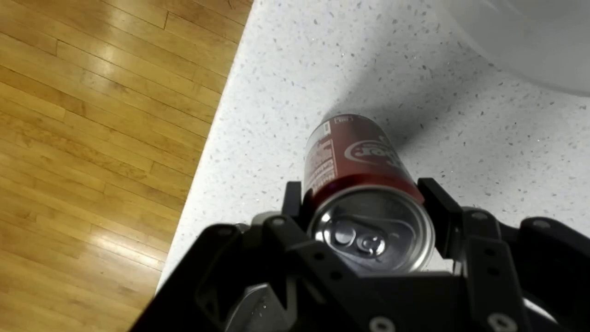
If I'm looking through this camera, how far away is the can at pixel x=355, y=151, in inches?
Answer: 6.2in
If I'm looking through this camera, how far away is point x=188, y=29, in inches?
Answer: 40.9in
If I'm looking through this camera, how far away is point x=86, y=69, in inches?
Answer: 43.9in
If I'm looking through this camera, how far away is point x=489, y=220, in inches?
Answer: 4.9in
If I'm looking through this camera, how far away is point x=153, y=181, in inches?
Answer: 50.3in
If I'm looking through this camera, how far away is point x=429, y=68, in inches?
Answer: 8.5in
